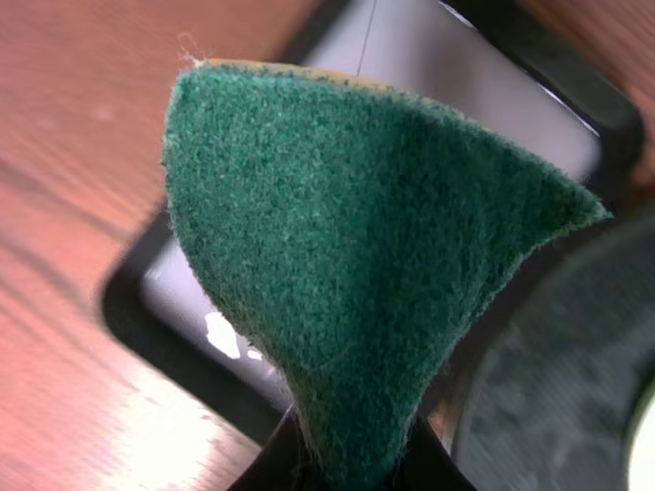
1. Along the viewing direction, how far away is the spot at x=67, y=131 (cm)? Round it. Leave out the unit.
27
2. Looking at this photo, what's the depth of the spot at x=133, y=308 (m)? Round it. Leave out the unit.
0.27
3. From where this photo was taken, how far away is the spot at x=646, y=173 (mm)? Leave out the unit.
262
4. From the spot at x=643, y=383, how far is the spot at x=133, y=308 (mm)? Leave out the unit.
322
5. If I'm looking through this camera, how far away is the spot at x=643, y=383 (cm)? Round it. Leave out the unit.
27
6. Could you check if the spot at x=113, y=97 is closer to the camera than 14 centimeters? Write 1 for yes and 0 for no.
0
